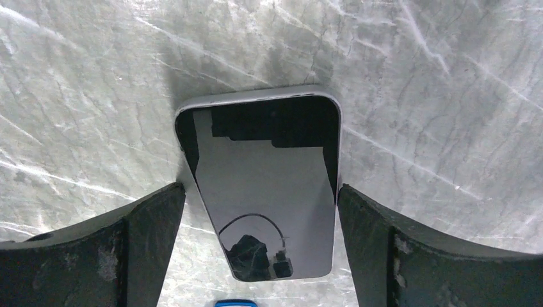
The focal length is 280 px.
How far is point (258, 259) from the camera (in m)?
0.181
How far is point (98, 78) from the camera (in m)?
0.113
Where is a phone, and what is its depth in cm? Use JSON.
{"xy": [259, 135], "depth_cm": 12.1}
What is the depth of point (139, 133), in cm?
13.0
